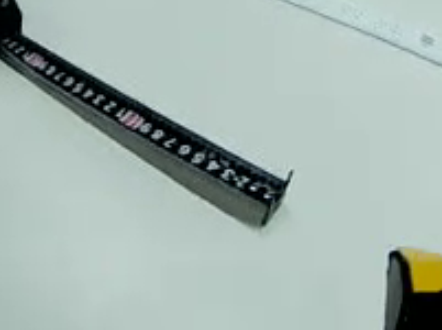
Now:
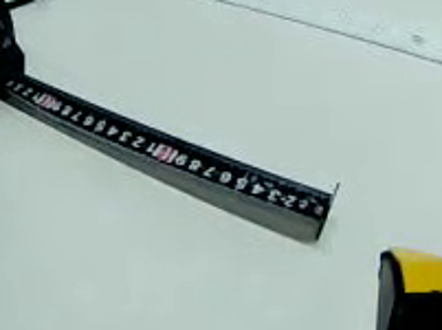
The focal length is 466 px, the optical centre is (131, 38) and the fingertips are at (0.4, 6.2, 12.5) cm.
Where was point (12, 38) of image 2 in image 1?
out of view
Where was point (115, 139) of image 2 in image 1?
[89, 102]
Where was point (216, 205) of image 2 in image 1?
[173, 178]
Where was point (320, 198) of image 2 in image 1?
[273, 183]
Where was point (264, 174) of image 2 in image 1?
[222, 152]
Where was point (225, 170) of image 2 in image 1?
[185, 143]
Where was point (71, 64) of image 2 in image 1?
[73, 30]
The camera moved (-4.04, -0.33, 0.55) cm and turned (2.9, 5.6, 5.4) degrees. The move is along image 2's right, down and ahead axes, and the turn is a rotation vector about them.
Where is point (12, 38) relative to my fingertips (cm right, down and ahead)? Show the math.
In image 1: out of view, so can't triangulate
Depth ≈ 34.1 cm
Right of the camera ≈ -8.9 cm
Down from the camera ≈ 0.0 cm
Offset = (right, down, depth) − fingertips = (-8.9, 0.0, 34.1) − (0.4, 6.2, 12.5) = (-9.3, -6.2, 21.6) cm
If I closed now, would that point be between the fingertips? no
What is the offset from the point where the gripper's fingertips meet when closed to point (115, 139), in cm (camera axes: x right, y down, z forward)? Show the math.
In image 1: (89, 102)
Lens distortion: small
Without the rotation = (89, 102) rotated by (-2.9, -5.6, -5.4) degrees = (50, 133)
Shift in x = 50 − 115 = -65 px
Pixels from centre = 50 − 131 = -81 px
Depth = (focal length × move right − pixels from centre × move ahead) / shift = (466 × (-4.04) − (-81) × 0.55) / (-65) = (-1882.64 − (-44.55)) / (-65) = -1838.09 / (-65) = 28.3 cm
Right of the camera = (x − centre x) × depth / focal length = (115 − 131) × 28.3 / 466 = -1.0 cm
Down from the camera = (y − centre y) × depth / focal length = (139 − 38) × 28.3 / 466 = 6.1 cm
Offset = (right, down, depth) − fingertips = (-1.0, 6.1, 28.3) − (0.4, 6.2, 12.5) = (-1.4, -0.1, 15.8) cm
If I closed now, would that point be between the fingertips? no
